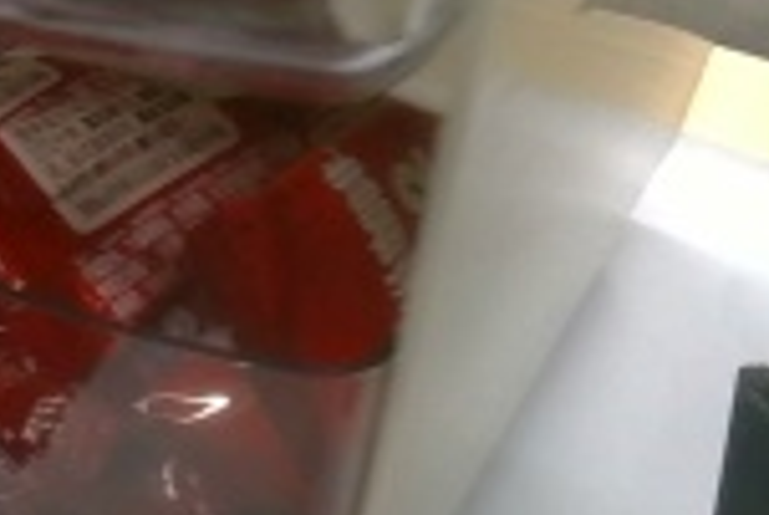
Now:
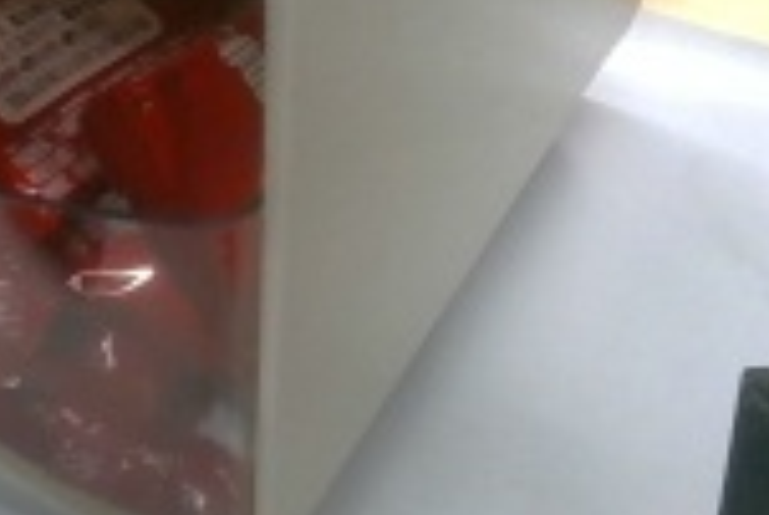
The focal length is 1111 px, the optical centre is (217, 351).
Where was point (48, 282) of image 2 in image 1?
[111, 404]
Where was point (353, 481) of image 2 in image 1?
out of view
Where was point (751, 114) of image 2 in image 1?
out of view
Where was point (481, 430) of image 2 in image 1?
out of view
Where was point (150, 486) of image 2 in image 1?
out of view
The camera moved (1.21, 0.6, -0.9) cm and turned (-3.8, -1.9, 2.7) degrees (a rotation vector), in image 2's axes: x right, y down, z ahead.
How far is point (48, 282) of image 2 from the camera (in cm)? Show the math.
Same point in image 1: (111, 404)
Lens distortion: small
Without the rotation = (111, 404) rotated by (3.8, 1.9, -2.7) degrees = (149, 334)
Parallax in x = 149 − 48 = 101 px
Pixels from centre = 149 − 217 = -68 px
Depth = (focal length × move right − pixels from centre × move ahead) ÷ parallax = (1111 × 1.21 − (-68) × (-0.9)) ÷ 101 = (1344.31 − 61.2) ÷ 101 = 1283.11 ÷ 101 = 12.7 cm
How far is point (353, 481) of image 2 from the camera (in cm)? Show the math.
Same point in image 1: out of view, so can't triangulate
Depth ≈ 17.3 cm
